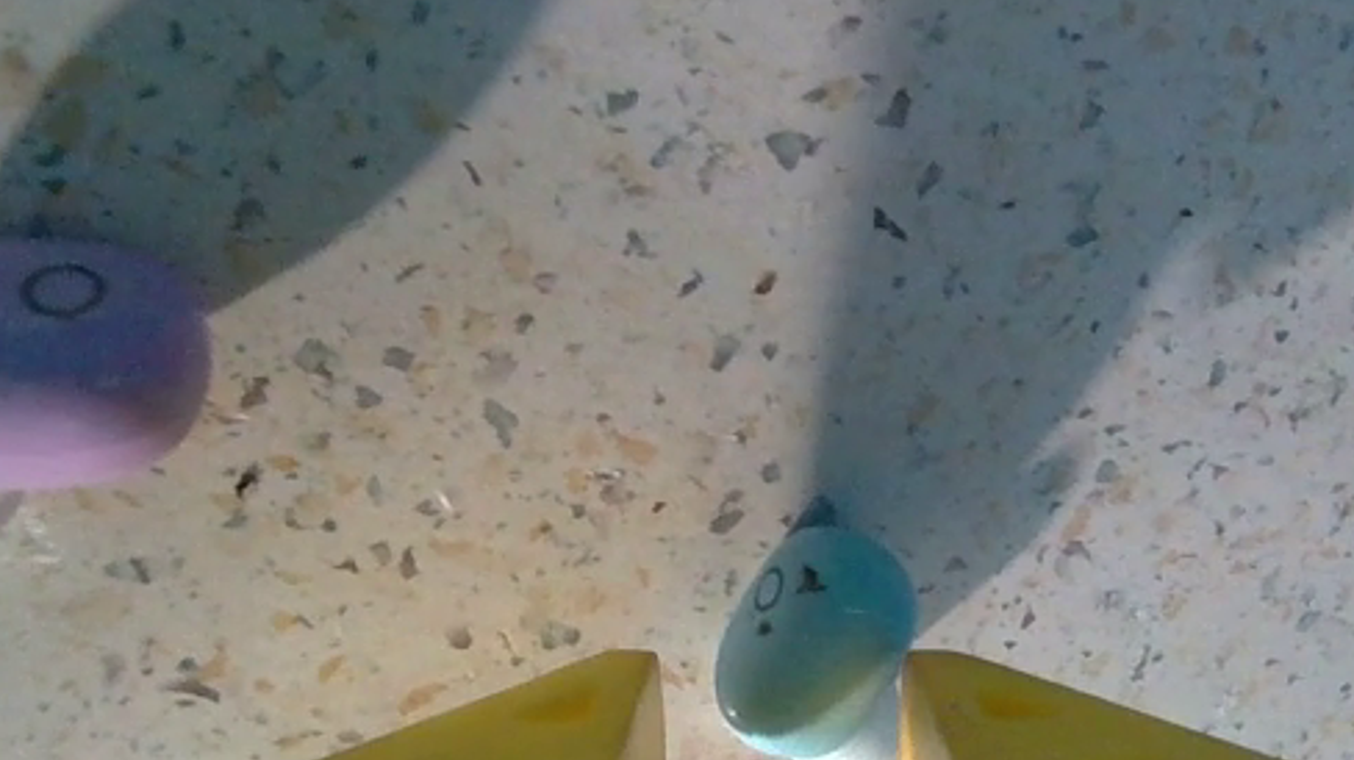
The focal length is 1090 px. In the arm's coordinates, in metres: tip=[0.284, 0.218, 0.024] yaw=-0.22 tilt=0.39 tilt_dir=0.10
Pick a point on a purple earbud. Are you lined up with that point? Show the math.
Purple earbud: pixel (37, 364)
Spot straight below the gripper: (774, 694)
Error right in the picture ≈ -0.047 m
Error up in the picture ≈ 0.041 m
Picture right, in the arm's axes = (cos(yaw), sin(yaw)) = (cos(-0.22), sin(-0.22)) = (0.976, -0.218)
Picture up, in the arm's axes = (-sin(yaw), cos(yaw)) = (0.218, 0.976)
Move = error right × picture right + error up × picture up = -0.047 × (0.976, -0.218) + 0.041 × (0.218, 0.976) = (-0.037, 0.050) m
Target = tip + move = (0.284, 0.218) + (-0.037, 0.050) = (0.247, 0.268) m
Distance to move = √((-0.037)² + 0.050²) = 0.062 m
Lined up (within 0.02 m)? 0.062 ≥ 0.02, so no
